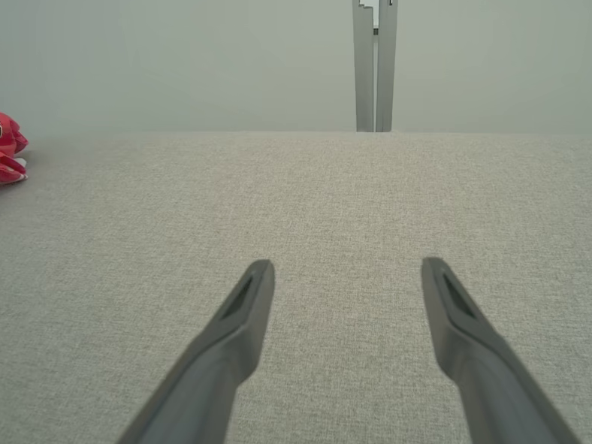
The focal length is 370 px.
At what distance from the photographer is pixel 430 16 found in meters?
0.64

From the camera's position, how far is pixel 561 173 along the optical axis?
1.142 feet

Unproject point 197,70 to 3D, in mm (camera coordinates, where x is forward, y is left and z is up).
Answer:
(798, 200, 311)

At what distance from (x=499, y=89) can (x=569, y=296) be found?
0.58 metres

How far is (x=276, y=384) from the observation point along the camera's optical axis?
213 millimetres

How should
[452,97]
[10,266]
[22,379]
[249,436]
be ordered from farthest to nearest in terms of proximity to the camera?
[452,97]
[10,266]
[22,379]
[249,436]

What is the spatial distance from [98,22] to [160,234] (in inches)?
26.40

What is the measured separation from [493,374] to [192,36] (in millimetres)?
832

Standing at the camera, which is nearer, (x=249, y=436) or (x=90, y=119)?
(x=249, y=436)

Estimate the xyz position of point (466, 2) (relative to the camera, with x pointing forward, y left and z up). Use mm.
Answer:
(615, -292, 376)

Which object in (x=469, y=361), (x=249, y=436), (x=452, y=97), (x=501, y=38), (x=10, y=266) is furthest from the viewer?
(x=452, y=97)

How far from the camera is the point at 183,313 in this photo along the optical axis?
0.26 meters

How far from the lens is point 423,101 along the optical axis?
728 mm

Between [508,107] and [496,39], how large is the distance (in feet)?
0.43

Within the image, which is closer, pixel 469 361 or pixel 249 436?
pixel 469 361

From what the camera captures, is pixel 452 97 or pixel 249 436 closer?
pixel 249 436

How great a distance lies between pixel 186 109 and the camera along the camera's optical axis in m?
0.86

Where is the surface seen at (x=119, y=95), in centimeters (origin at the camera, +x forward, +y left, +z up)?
(87.3, 39.0, 28.1)

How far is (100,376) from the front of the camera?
0.771 feet

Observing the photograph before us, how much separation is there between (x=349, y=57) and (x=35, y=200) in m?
0.56

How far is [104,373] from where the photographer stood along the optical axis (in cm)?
23.6

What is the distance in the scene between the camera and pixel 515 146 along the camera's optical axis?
412 millimetres

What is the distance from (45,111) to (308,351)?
996 mm
